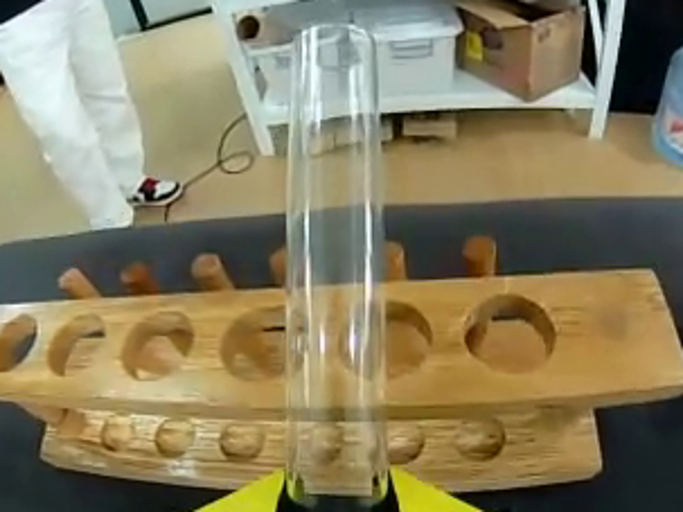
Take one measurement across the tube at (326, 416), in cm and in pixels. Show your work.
True size ≈ 2.0 cm
Endpoints: (287, 416), (384, 416)
Size in the image = 384 − 287 = 97 px
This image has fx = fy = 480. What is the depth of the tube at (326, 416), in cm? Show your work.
Depth = focal length × true size ÷ size in the image = 480 × 2.0 ÷ 97 = 9.9 cm
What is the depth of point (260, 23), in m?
1.14
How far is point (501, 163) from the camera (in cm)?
138.6
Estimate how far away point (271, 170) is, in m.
1.54
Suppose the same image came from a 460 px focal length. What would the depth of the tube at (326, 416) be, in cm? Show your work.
Depth = focal length × true size ÷ size in the image = 460 × 2.0 ÷ 97 = 9.5 cm
